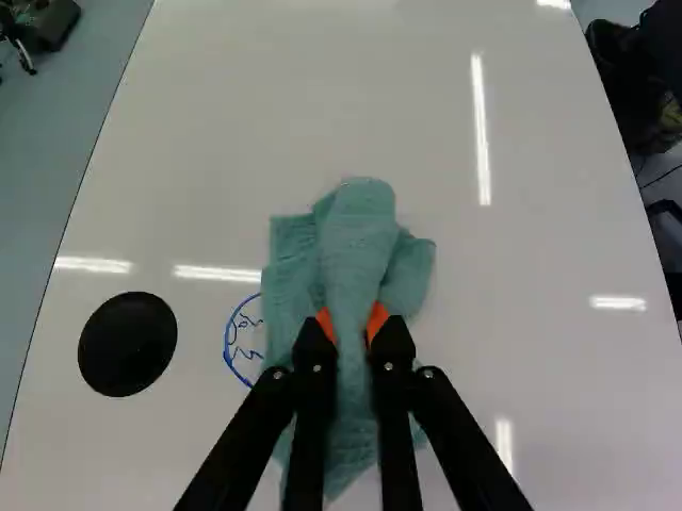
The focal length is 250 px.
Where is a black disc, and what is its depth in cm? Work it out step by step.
Location: (127, 343)
Opposite edges: (87, 383), (166, 304)
Size in pixels = √((166 - 87)² + (383 - 304)²) = 112 px
Physical size ≈ 9.0 cm
Depth = focal length × physical size / size in pixels = 250 × 9.0 / 112 = 20.1 cm
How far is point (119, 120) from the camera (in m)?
0.28
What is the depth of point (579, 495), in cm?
18.5
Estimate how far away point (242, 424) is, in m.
0.10
